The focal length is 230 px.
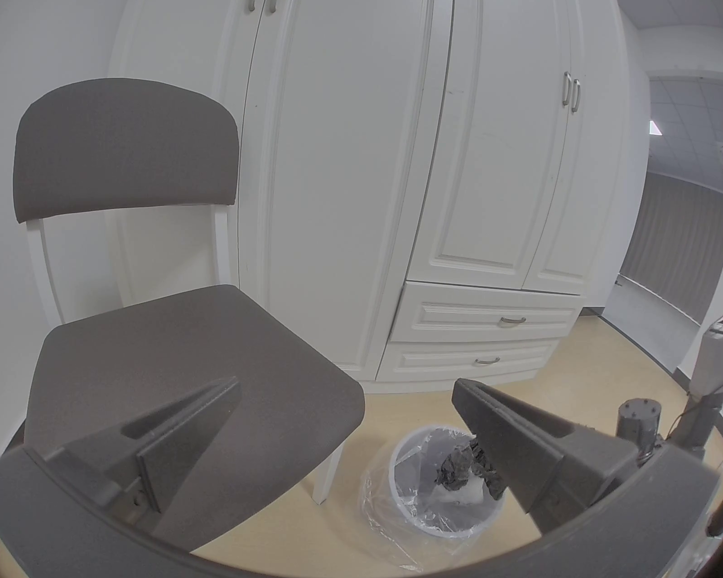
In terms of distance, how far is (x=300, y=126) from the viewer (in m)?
0.382

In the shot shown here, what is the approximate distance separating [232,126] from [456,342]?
799 mm

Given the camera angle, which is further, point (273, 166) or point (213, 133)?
point (273, 166)

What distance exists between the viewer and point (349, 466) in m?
0.547

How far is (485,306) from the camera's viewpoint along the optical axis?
0.642 metres

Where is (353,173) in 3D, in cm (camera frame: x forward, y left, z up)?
(44.2, 1.5, 23.3)

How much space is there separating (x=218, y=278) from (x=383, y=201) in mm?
382

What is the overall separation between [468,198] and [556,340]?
77.9cm

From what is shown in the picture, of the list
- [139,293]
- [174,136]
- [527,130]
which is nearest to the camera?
[174,136]

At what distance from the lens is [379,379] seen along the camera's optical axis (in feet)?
2.430

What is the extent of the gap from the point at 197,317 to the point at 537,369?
1.237 metres

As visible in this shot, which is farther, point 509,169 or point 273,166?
point 509,169

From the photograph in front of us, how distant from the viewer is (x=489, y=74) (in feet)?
1.191

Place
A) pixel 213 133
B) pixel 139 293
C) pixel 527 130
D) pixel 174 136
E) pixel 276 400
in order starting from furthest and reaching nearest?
pixel 139 293
pixel 527 130
pixel 213 133
pixel 174 136
pixel 276 400

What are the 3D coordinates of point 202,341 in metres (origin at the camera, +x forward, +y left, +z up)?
(0.277, 0.214, -0.076)

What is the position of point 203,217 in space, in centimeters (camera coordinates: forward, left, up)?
(42.8, 34.1, 15.2)

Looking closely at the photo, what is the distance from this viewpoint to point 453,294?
606 mm

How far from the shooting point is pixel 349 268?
541 mm

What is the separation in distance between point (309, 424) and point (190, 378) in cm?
14.5

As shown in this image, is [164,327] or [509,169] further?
[509,169]

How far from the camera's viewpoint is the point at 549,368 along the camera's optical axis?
101.4 cm

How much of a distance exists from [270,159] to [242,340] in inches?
13.62

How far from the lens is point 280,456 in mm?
181
